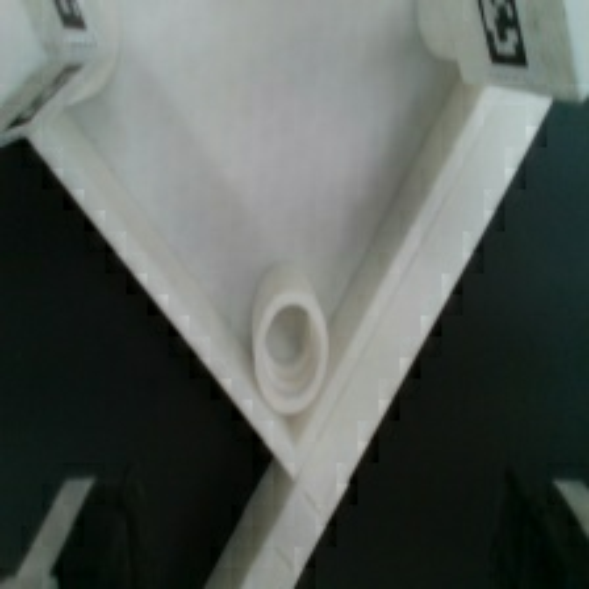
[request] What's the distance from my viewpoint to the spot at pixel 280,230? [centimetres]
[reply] 19.8 cm
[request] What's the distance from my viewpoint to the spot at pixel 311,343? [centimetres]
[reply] 19.2 cm
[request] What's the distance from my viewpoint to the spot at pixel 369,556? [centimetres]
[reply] 24.0 cm
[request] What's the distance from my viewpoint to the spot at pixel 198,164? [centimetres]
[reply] 18.7 cm
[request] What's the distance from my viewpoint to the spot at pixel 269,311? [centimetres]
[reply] 17.6 cm
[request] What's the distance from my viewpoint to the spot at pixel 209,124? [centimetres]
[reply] 18.4 cm
